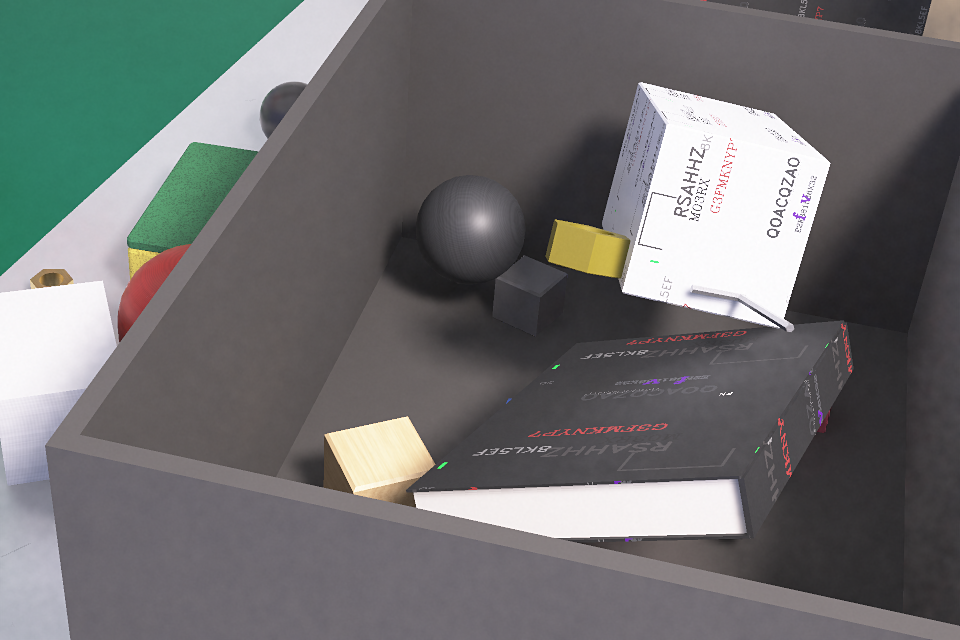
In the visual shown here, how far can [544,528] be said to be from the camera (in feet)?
1.709

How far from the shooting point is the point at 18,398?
2.182 ft

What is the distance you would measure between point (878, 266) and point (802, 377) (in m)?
0.259

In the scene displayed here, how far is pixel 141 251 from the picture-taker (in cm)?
79.1

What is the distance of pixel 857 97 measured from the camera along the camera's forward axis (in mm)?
759

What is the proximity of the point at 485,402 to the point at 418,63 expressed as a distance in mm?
186

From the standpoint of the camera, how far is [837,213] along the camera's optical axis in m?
0.799

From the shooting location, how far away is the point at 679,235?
636mm

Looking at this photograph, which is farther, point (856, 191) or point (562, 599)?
point (856, 191)

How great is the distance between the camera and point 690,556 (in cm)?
68.1

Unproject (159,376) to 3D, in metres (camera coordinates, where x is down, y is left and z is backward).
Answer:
(0.019, 0.110, -0.527)

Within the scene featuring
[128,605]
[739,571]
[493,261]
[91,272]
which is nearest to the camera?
[128,605]

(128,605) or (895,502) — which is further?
(895,502)

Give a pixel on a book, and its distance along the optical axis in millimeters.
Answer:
(649, 437), 540 millimeters

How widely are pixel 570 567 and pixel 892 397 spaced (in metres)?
0.391

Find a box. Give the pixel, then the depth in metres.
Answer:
(712,202), 0.632 metres

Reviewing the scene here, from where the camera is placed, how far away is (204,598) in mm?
486

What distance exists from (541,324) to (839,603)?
384mm

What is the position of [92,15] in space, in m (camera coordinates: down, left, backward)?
(-0.575, 0.732, -2.895)
